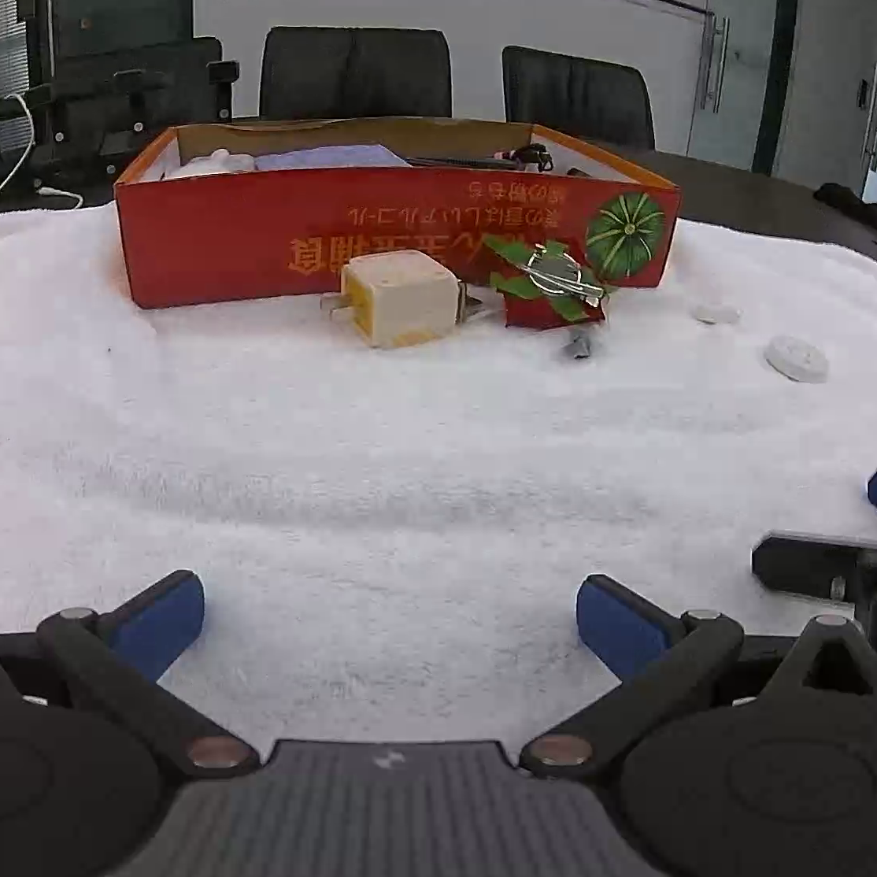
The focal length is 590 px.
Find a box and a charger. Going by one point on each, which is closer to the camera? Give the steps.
Box: at (253, 245), depth ~ 27.5 cm
Charger: at (399, 300), depth ~ 24.9 cm
Depths: 24.9 < 27.5
Closer to the camera: charger
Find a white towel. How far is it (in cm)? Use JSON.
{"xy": [316, 457], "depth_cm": 19.6}
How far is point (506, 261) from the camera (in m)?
0.289
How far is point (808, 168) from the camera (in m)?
2.760
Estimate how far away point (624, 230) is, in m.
0.313
